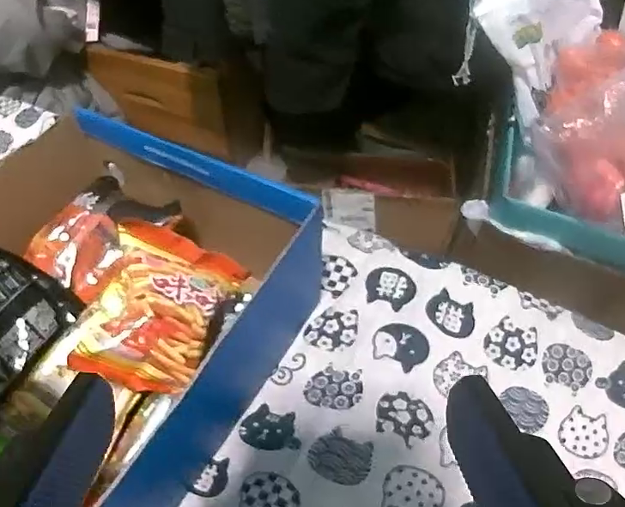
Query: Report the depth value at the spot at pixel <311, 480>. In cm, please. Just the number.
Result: 30.4
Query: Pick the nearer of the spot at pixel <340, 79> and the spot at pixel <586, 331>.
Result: spot at pixel <586, 331>
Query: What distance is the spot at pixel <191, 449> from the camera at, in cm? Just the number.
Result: 28.3
